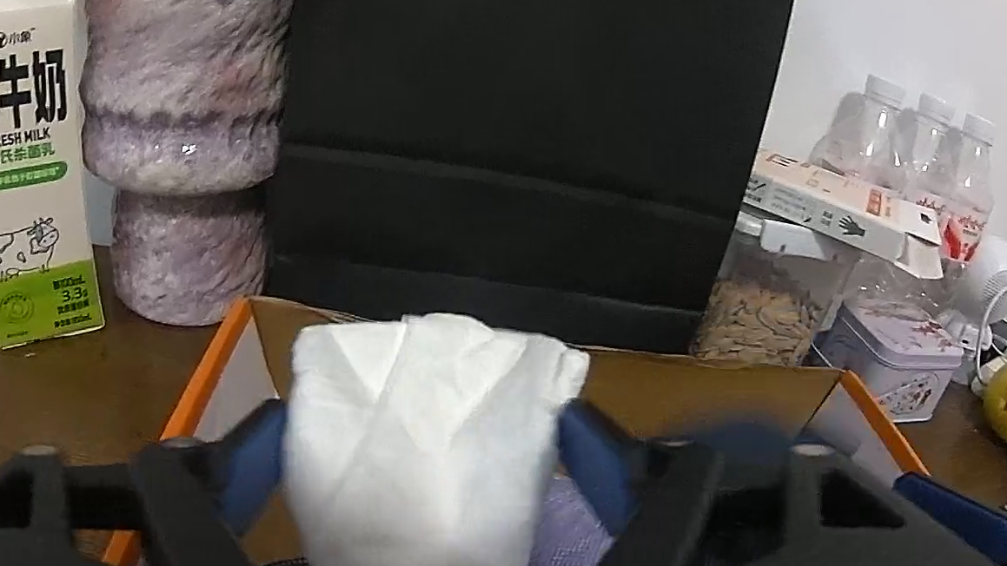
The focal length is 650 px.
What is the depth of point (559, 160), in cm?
33.5
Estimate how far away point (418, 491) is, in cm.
12.4
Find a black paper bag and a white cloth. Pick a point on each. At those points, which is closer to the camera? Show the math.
Black paper bag: at (541, 19), depth ≈ 30.5 cm
White cloth: at (420, 454), depth ≈ 12.9 cm
Comparison: 12.9 < 30.5
Closer to the camera: white cloth
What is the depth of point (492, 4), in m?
0.303
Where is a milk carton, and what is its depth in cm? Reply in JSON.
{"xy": [15, 66], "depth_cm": 27.4}
